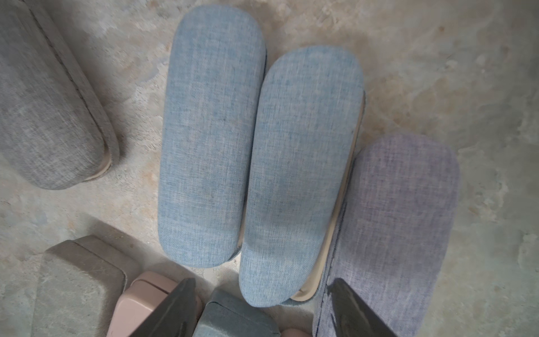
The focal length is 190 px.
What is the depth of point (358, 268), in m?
0.115
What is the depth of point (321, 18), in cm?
13.1
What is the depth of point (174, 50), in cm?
11.9
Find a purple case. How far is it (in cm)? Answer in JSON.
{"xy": [394, 227], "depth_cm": 10.8}
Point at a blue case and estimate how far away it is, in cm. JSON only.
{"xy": [210, 139], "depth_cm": 11.8}
